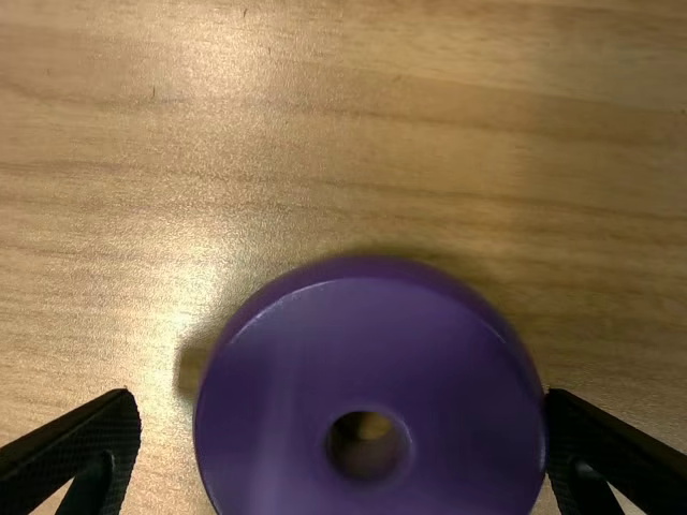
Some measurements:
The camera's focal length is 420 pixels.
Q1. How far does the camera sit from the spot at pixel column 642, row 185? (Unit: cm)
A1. approximately 9.3 centimeters

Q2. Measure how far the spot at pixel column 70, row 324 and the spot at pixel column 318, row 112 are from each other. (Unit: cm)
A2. approximately 8.5 centimeters

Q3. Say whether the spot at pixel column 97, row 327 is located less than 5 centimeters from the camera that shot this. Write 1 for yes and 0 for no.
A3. 0

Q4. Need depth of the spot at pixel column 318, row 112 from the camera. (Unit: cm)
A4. approximately 9.8 centimeters

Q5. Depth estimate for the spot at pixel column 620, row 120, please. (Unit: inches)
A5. approximately 3.6 inches

